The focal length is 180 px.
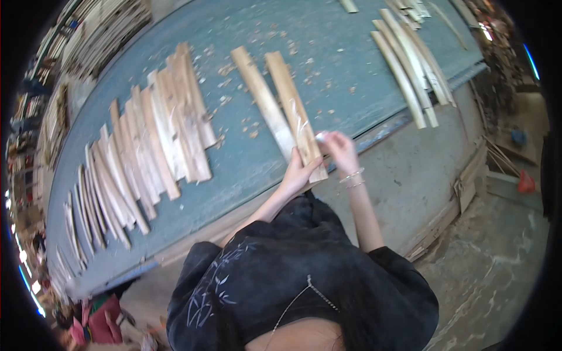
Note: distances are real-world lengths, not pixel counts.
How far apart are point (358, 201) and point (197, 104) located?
511 mm

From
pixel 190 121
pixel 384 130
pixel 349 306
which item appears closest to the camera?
pixel 349 306

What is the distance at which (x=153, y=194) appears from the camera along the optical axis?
508 millimetres

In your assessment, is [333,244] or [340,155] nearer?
[333,244]

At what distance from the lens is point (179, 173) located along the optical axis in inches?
19.94

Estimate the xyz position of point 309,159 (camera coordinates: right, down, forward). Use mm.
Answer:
(62, -37, 386)

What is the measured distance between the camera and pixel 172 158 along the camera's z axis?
0.49 metres

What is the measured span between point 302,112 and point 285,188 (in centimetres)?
19.3

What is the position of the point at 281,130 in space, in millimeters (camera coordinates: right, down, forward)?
(2, -125, 471)

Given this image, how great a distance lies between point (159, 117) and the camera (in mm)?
473

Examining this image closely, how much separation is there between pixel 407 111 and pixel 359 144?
26.6 centimetres

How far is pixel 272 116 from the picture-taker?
46.8cm

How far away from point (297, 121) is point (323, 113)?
0.15m

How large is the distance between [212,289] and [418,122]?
704 millimetres

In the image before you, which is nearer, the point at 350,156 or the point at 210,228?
the point at 350,156

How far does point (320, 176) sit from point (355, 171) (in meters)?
0.08

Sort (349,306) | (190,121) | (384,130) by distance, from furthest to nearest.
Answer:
(384,130) > (190,121) > (349,306)

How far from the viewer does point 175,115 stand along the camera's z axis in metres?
0.47

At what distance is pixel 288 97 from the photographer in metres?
0.42

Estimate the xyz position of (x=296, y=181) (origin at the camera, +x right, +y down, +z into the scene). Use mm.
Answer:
(29, 9, 349)

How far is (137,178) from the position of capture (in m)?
0.50

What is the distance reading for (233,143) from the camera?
512mm
